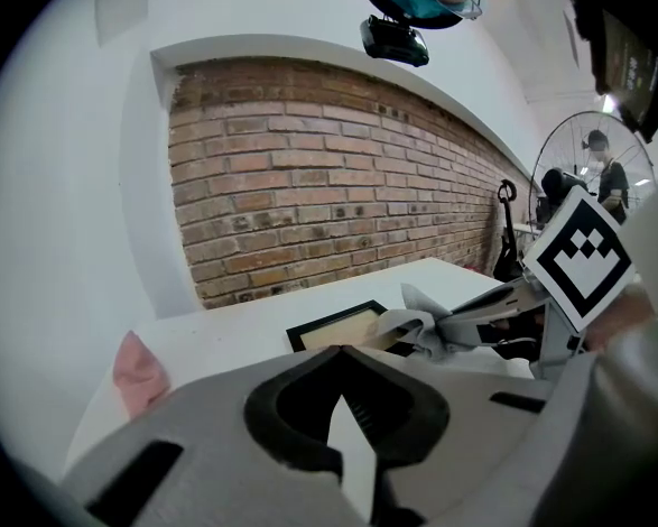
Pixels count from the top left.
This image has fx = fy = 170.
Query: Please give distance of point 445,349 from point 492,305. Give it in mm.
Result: 78 millimeters
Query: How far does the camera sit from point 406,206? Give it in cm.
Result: 67.4 centimeters
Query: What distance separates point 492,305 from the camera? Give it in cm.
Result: 11.7 centimeters
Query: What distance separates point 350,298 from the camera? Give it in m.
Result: 0.317 meters
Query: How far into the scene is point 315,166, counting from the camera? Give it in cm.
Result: 50.1 centimeters
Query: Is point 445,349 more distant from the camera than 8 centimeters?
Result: Yep
